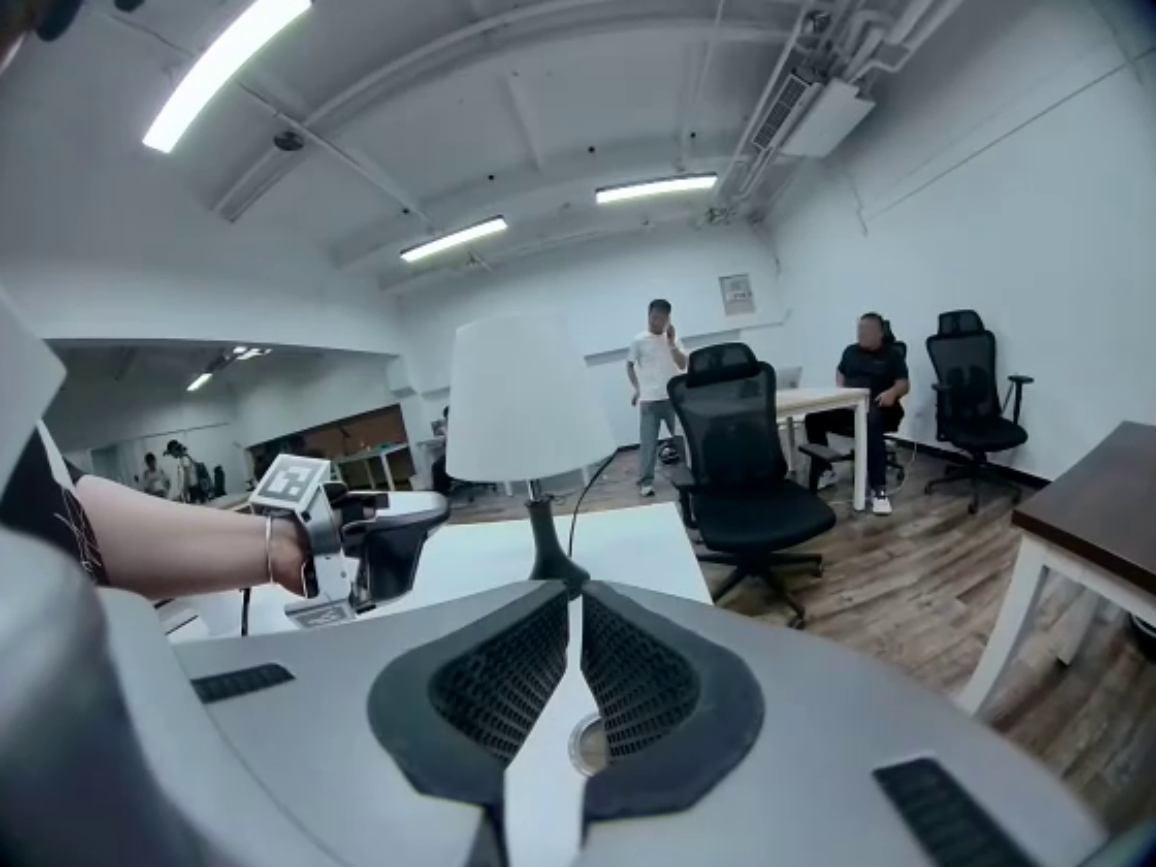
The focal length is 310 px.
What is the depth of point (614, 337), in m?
4.20
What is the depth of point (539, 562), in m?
0.42
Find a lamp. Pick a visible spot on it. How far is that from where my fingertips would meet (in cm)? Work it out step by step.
Where the fingertips would meet: at (556, 573), depth ≈ 10.7 cm
Lamp: at (525, 401), depth ≈ 32.3 cm
Forward = object depth - fingertip depth = 32.3 - 10.7 = 21.6 cm
Right of the fingertips ≈ -4.6 cm
Down from the fingertips ≈ -7.9 cm
Distance = √(forward² + right² + down²) = √(21.6² + (-4.6)² + (-7.9)²) = 23.5 cm
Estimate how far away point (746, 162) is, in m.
2.56
